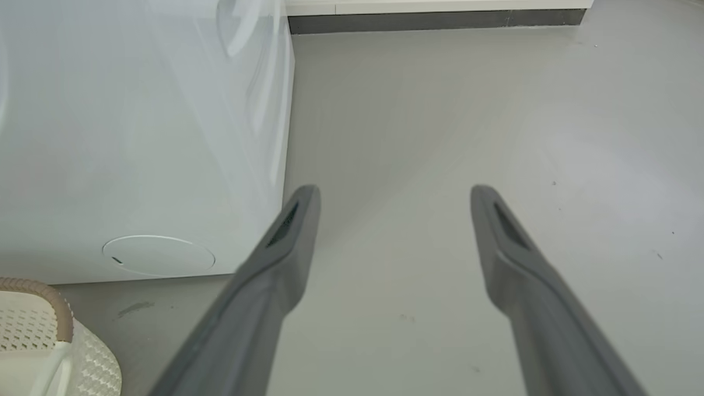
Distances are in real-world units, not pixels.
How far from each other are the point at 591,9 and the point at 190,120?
1.018m

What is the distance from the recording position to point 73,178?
13.10 inches

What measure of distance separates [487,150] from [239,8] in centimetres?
44.0

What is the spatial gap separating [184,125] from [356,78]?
0.530m

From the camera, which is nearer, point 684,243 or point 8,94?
point 8,94

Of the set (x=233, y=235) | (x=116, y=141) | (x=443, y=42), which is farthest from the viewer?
(x=443, y=42)

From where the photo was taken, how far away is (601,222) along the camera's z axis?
1.793 feet

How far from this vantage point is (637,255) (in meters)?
0.514

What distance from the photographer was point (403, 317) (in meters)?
0.491

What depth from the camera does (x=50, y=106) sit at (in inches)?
10.58

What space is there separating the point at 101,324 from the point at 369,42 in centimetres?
69.4

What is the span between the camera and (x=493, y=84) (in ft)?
2.409

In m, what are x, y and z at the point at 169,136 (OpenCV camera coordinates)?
(-0.136, -0.047, 0.298)

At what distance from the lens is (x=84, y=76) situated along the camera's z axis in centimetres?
25.0

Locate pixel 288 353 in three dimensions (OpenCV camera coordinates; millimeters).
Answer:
(-74, 184, 476)

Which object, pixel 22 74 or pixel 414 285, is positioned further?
pixel 414 285

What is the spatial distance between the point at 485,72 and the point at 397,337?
1.821 ft

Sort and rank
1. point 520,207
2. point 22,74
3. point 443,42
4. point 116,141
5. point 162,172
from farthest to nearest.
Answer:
1. point 443,42
2. point 520,207
3. point 162,172
4. point 116,141
5. point 22,74

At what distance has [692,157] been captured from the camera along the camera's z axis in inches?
23.77

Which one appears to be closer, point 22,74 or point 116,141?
point 22,74

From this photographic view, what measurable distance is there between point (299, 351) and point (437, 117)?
1.485ft

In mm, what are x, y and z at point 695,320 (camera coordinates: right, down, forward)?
(445, 162, 455)

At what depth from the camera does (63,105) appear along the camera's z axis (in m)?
0.268
